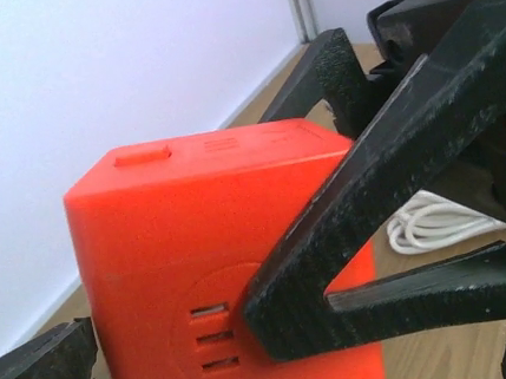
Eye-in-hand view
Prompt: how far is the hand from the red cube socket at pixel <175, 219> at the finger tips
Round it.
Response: It's 4 cm.

